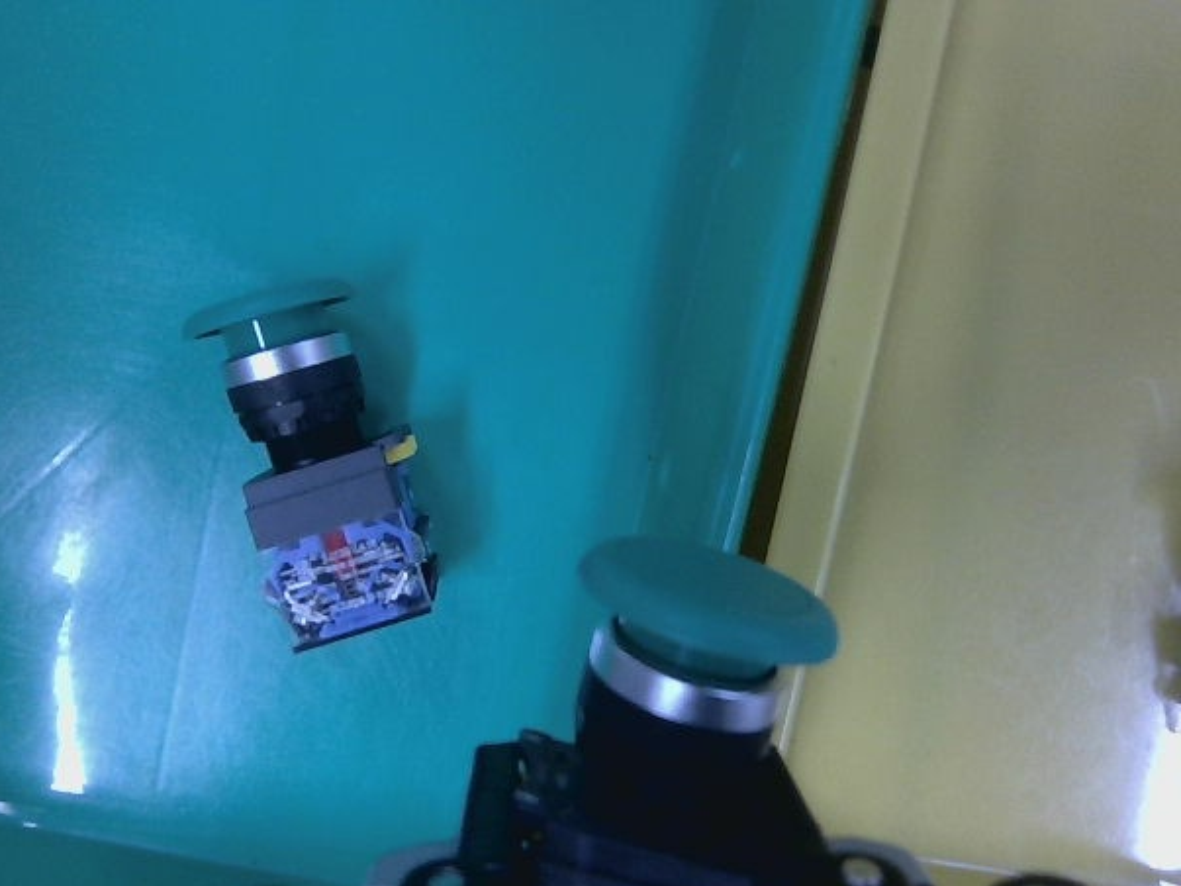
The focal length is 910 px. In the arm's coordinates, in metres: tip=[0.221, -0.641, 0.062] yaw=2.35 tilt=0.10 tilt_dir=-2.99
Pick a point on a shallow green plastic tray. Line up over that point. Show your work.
Shallow green plastic tray: at (561, 196)
Where the gripper would land: (625, 798)
Error right in the image ~ -0.006 m
Error up in the image ~ 0.120 m
Image right, in the arm's axes = (cos(yaw), sin(yaw)) = (cos(2.35), sin(2.35)) = (-0.703, 0.711)
Image up, in the arm's axes = (-sin(yaw), cos(yaw)) = (-0.711, -0.703)
Move = error right * image right + error up * image up = -0.006 * (-0.703, 0.711) + 0.120 * (-0.711, -0.703) = (-0.081, -0.089) m
Target = tip + move = (0.221, -0.641) + (-0.081, -0.089) = (0.140, -0.730) m
Length of the move = sqrt((-0.081)**2 + (-0.089)**2) = 0.120 m
Already lined up (within 0.02 m)? 0.120 >= 0.02, so no
